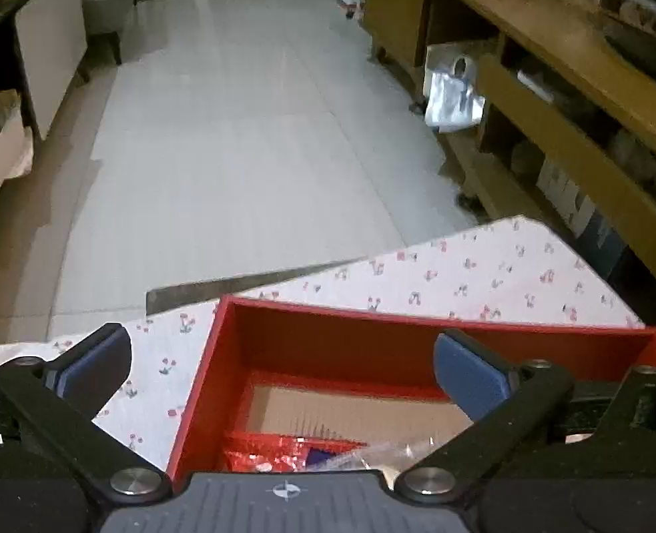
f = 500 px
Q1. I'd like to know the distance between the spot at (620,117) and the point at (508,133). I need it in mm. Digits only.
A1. 381

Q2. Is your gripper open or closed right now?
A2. It is open.

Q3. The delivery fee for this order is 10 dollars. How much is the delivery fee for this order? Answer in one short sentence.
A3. The delivery fee is 10 dollars.

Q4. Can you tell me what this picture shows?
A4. A gripper with two padded fingers is over an open red box holding some plastic packets, on a white cloth with small reddish prints, with a pale tiled floor and wooden furniture beyond.

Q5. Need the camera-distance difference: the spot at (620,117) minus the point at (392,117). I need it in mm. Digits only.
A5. -779

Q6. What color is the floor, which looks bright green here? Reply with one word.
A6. Gray

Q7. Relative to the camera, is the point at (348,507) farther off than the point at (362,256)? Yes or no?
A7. no

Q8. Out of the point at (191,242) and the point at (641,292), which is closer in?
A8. point at (641,292)

